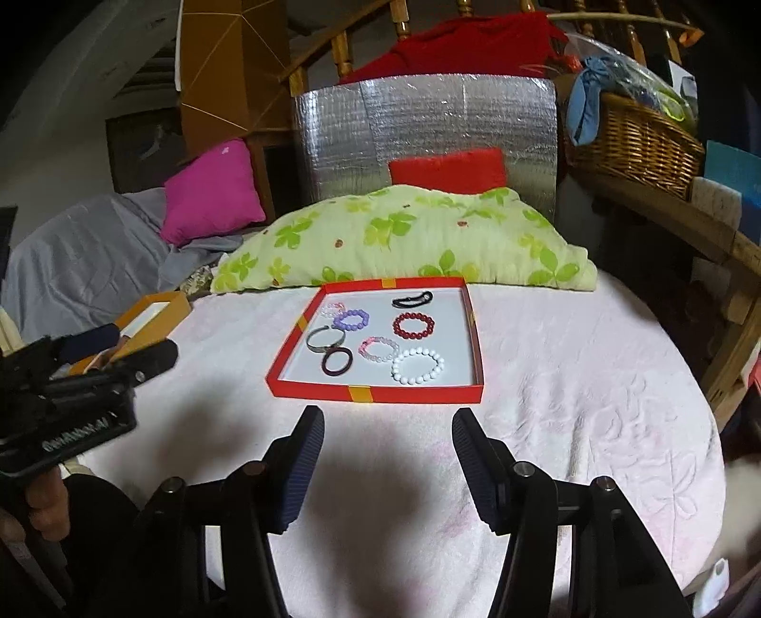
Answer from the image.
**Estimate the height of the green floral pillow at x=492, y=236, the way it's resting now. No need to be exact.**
5 in

